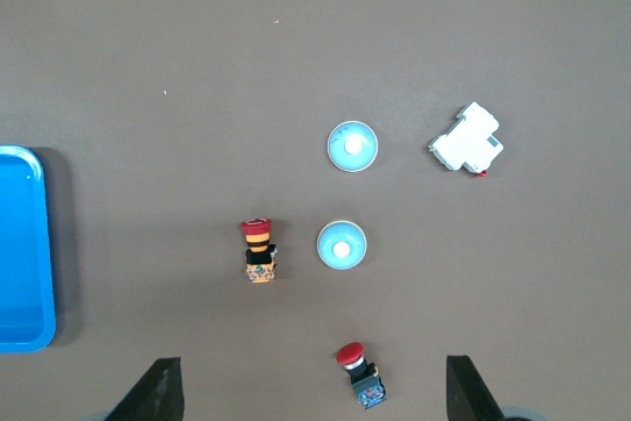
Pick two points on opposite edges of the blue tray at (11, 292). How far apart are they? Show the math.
True size ~ 26.2 cm
Edges: (12, 145), (12, 351)
Size in the image = 351 - 145 = 206 px
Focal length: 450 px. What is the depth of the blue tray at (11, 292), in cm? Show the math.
Distance from the camera = focal length * true size / size in the image = 450 * 26.2 / 206 = 57.2 cm
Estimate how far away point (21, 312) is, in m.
0.59
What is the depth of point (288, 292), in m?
0.59
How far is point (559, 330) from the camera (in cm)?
59.7
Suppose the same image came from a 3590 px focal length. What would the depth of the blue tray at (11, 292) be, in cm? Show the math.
Distance from the camera = focal length * true size / size in the image = 3590 * 26.2 / 206 = 456.6 cm
